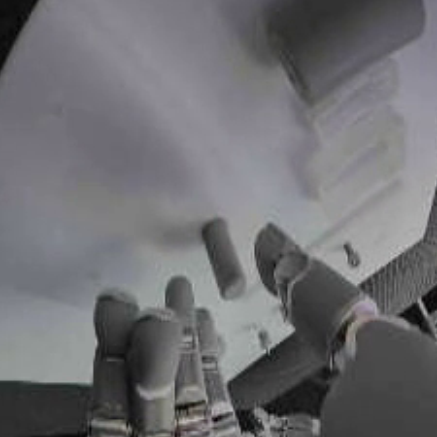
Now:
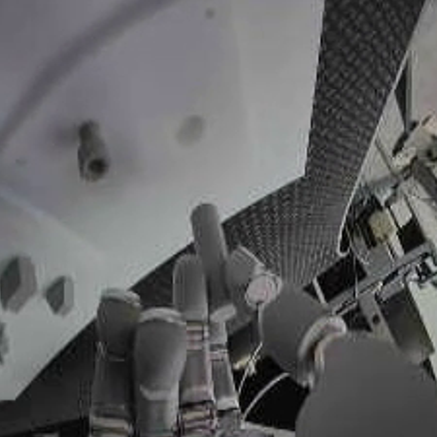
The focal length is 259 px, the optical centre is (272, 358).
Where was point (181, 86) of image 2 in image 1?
[380, 220]
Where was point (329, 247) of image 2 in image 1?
[434, 270]
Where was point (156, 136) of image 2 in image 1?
[365, 239]
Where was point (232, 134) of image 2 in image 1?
[392, 230]
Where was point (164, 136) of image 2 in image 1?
[368, 239]
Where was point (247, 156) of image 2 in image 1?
[397, 236]
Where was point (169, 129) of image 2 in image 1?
[371, 236]
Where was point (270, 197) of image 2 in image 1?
[403, 251]
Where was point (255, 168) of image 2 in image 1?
[399, 240]
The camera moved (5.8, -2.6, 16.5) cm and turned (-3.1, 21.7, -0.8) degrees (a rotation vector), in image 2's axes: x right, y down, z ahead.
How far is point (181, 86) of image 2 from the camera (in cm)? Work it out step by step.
Match in image 1: (380, 220)
Lens distortion: too large to triangulate
Estimated depth ≈ 8.8 cm
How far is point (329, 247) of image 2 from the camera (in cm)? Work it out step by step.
Match in image 1: (434, 270)
Lens distortion: too large to triangulate
Estimated depth ≈ 46.5 cm
